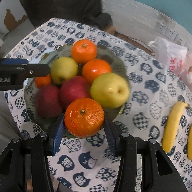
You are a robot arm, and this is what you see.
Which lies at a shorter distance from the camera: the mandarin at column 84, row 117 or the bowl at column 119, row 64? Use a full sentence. Of the two, the mandarin at column 84, row 117 and the bowl at column 119, row 64, the one nearest the camera is the mandarin.
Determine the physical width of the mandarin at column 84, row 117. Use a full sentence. Width-wise, the mandarin at column 84, row 117 comes in at 0.044m.
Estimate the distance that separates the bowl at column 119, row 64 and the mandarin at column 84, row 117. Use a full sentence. The direct distance between the bowl at column 119, row 64 and the mandarin at column 84, row 117 works out to 0.161m.
